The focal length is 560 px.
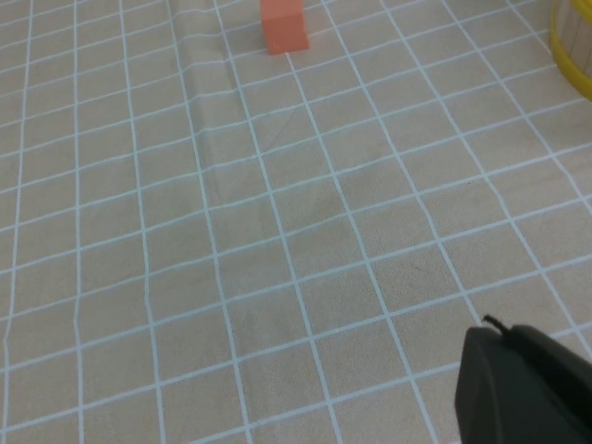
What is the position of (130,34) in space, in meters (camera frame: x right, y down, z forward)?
(-0.160, -0.182, 0.539)

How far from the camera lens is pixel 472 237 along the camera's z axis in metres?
0.359

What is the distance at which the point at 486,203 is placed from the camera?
371mm

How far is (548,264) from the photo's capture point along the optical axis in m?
0.341

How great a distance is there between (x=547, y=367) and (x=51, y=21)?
60.5 centimetres

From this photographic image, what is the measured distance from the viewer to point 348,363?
32.3cm

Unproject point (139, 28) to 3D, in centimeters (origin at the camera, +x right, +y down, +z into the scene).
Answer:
(-15.2, -18.8, 54.2)

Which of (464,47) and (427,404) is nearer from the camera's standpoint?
(427,404)

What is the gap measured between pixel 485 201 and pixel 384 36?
18.9 centimetres

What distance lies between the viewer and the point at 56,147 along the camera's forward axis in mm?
464

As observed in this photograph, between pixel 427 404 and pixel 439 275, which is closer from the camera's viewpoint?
pixel 427 404

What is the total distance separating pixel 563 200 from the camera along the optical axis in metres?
0.364

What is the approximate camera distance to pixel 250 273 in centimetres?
36.7

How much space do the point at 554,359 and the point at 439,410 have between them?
21.7cm

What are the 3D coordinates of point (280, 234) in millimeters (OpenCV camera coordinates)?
(-11, 9, 381)

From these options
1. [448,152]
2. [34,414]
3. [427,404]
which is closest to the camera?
[427,404]

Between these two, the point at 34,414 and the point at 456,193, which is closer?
the point at 34,414

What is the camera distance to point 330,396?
31.4cm

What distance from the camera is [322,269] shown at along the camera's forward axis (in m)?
0.361

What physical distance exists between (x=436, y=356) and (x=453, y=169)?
13.7 cm

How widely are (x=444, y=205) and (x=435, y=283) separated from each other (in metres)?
0.060

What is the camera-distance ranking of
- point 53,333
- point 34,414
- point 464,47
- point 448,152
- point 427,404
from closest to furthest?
point 427,404
point 34,414
point 53,333
point 448,152
point 464,47

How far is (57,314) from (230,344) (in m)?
0.124
